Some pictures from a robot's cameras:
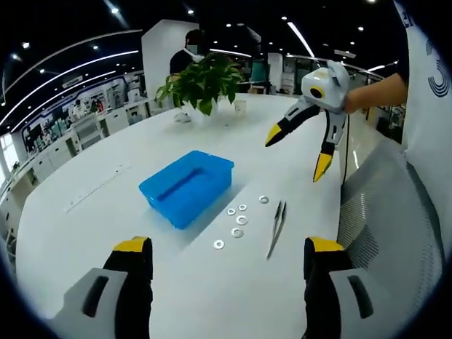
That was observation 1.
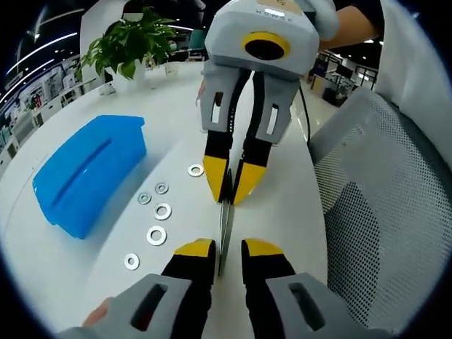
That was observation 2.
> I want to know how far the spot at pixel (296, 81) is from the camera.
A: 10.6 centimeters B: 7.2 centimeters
A
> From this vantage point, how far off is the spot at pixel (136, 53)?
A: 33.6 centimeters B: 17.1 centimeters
A
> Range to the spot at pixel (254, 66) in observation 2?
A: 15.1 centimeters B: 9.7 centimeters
B
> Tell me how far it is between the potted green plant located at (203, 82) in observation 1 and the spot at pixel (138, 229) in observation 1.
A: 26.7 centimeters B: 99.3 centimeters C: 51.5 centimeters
C
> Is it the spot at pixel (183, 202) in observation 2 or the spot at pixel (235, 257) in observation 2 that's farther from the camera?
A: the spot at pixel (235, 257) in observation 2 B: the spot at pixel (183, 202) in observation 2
B
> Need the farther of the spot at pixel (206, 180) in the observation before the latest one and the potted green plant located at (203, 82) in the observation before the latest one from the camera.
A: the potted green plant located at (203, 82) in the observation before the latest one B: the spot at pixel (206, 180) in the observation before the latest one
A
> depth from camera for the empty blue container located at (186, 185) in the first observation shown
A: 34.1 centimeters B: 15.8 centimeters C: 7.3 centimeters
A
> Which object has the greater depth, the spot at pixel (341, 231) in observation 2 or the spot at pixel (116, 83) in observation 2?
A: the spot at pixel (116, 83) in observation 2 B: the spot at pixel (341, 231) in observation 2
A
